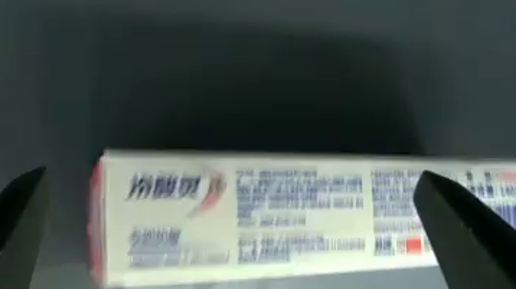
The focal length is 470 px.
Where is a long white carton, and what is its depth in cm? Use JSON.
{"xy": [206, 217], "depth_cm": 16.8}
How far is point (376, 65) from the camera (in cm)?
26.7
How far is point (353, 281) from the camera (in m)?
0.25
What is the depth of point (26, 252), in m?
0.11
